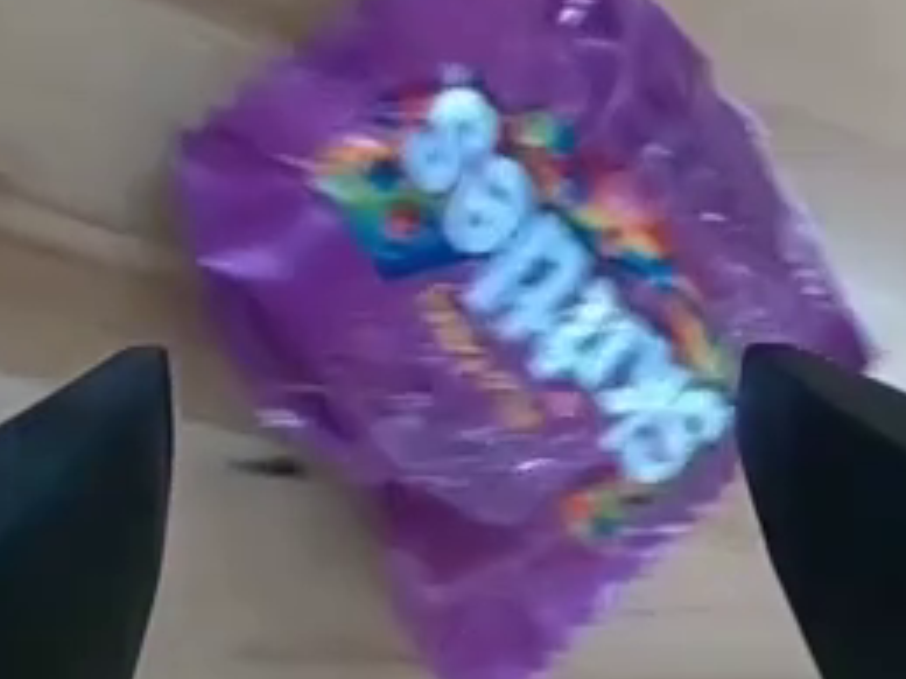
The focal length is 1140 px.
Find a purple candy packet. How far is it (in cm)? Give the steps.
Pixel: (501, 232)
Edge pixels: (312, 447), (746, 116)
Apparent span = sqrt((746 - 312)^2 + (447 - 116)^2) = 546 px
Physical span ≈ 6.7 cm
Distance from the camera = focal length * physical span / apparent span = 1140 * 6.7 / 546 = 14.0 cm
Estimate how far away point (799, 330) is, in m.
0.15
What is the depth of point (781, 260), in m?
0.15
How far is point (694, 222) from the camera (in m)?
0.14
